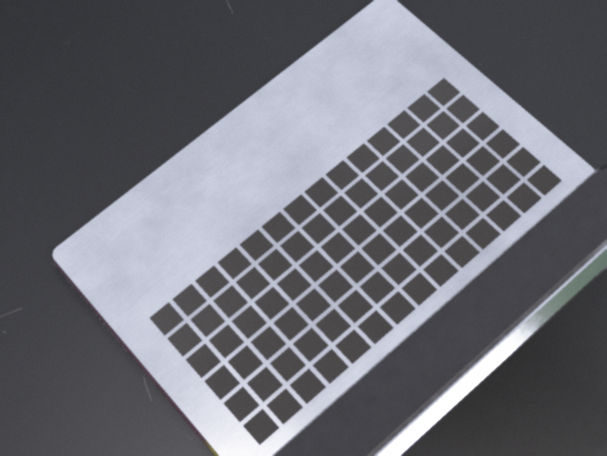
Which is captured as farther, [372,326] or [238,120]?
[238,120]

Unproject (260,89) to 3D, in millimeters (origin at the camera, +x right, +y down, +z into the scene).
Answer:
(-31, -98, 750)

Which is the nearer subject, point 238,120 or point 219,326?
point 219,326

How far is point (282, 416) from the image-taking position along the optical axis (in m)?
0.65

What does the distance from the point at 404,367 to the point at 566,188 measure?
196 millimetres

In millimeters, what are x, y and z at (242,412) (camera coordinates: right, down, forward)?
(-38, 113, 651)

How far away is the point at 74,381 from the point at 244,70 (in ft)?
0.83

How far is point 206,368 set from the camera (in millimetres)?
665

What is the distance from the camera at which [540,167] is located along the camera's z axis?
27.84 inches

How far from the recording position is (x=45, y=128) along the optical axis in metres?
0.76

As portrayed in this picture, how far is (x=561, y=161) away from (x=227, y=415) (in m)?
0.28

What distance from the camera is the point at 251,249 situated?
2.287 feet

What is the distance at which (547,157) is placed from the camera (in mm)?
710

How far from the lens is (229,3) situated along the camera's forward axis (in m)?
0.80

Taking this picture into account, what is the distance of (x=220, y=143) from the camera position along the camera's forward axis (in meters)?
0.73

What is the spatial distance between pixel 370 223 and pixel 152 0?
0.840 ft

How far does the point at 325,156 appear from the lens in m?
0.72

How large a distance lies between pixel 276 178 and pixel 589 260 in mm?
279

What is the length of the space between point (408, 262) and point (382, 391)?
139 mm

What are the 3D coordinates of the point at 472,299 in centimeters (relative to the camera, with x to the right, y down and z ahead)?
(9.8, 4.1, 61.0)

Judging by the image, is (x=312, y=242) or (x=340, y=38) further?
(x=340, y=38)
